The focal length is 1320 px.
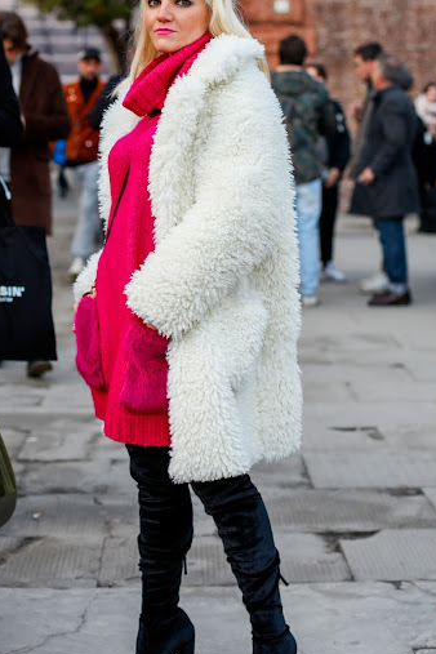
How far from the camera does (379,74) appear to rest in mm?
10034

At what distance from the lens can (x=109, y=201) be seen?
11.0 feet

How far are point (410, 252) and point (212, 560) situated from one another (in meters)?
10.4

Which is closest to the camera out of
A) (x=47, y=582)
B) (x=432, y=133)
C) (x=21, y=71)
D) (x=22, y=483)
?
(x=47, y=582)

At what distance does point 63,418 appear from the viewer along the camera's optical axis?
21.2 ft

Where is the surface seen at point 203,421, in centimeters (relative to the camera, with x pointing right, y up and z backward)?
(-3, -21, -301)

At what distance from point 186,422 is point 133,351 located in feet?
0.68

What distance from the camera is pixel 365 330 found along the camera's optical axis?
360 inches

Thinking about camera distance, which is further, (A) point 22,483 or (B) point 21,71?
(B) point 21,71

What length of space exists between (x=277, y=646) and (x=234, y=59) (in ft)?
4.59

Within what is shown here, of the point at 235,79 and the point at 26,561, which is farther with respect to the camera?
the point at 26,561

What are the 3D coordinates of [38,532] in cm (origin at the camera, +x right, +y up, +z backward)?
(-64, -73, -472)

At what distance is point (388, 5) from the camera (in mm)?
19399

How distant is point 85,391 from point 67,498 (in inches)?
79.5

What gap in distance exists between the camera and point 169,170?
3.04 meters

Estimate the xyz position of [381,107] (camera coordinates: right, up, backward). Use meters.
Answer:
(1.23, 1.66, -9.99)

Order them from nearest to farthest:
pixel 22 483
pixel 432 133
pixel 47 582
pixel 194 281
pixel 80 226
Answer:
pixel 194 281 < pixel 47 582 < pixel 22 483 < pixel 80 226 < pixel 432 133

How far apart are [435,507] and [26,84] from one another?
4140 millimetres

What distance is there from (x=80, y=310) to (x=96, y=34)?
47.3 metres

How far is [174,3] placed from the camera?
3.15 meters

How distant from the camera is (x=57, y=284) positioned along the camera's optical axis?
11106mm

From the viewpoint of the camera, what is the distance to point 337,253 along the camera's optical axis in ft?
46.1

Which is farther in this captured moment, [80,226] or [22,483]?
[80,226]
